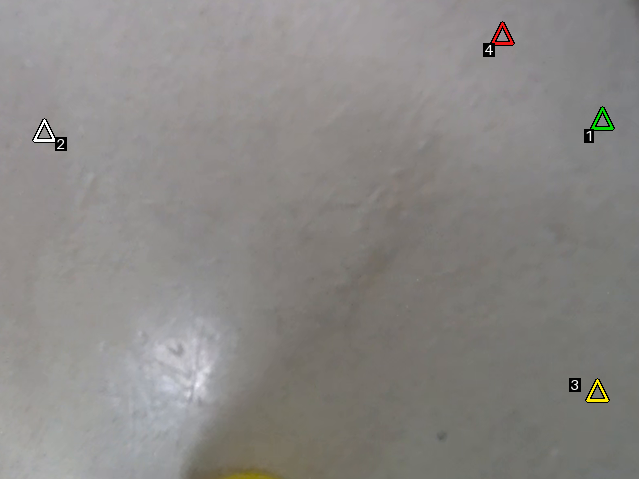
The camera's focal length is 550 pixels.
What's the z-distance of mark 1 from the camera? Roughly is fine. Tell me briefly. Looks like 8cm.
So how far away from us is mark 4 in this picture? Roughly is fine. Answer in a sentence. It's 8cm away.
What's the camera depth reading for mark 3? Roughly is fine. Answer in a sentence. It's 9cm away.
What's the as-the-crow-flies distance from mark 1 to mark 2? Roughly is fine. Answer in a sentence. I get 9cm.
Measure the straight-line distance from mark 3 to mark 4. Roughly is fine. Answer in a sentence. They're about 5cm apart.
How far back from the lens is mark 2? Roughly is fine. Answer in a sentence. I'd say 9cm.
